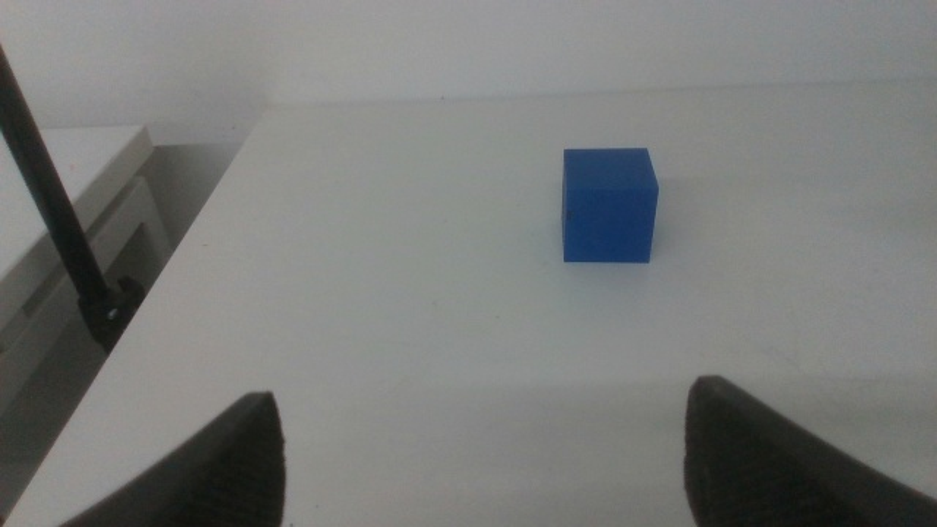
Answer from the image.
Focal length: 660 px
The Euclidean distance from the gripper fingertips to the blue cube at [609, 180] is 10.2 in.
To be level with the dark rod at [21, 131], the gripper must still advance 11.0 in.
The lateral offset of the dark rod at [21, 131] from the gripper fingertips is 10.1 in to the left.
To line the gripper up with the dark rod at [21, 131] in its own frame, it must move 0.3 in up.
